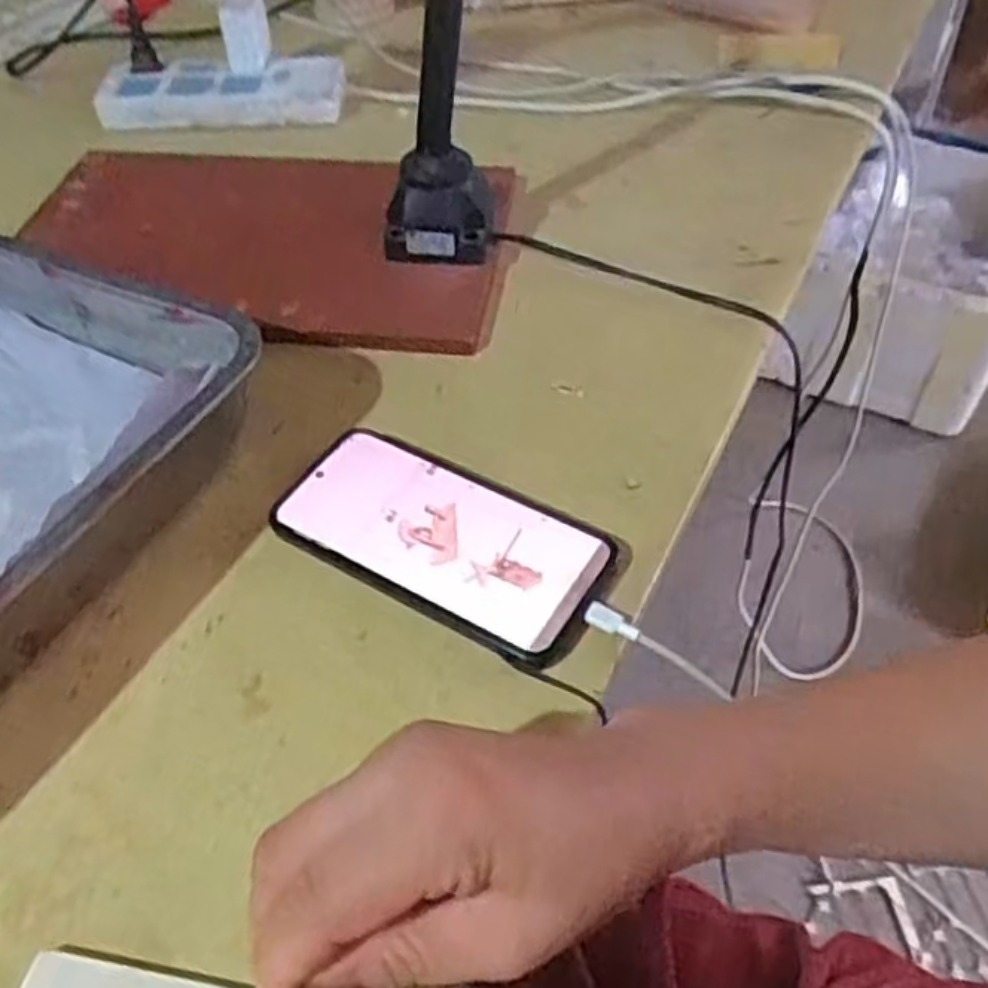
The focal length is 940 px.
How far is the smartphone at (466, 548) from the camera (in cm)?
45.4
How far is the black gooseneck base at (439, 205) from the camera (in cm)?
58.7
